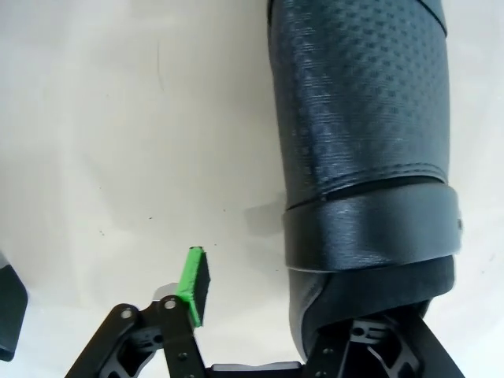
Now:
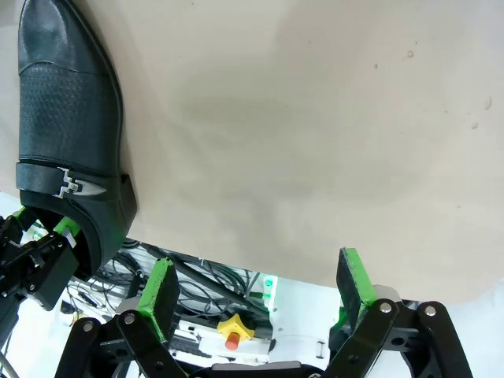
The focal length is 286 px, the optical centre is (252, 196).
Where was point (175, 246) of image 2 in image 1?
out of view
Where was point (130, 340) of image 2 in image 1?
on the gripper
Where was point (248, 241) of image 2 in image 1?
out of view
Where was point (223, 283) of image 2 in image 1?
out of view
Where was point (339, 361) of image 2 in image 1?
on the gripper
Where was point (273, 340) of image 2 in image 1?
out of view
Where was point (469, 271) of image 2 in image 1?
[485, 323]
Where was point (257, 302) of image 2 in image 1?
out of view
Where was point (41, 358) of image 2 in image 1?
out of view
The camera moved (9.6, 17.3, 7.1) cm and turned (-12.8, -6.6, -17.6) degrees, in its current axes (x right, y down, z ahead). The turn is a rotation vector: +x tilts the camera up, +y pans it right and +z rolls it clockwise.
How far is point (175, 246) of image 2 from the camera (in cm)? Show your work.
Same point in image 1: out of view, so can't triangulate
Depth ≈ 35.4 cm
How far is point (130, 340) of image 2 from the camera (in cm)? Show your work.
Same point in image 1: it moves with the camera, so can't triangulate
Depth ≈ 7.9 cm
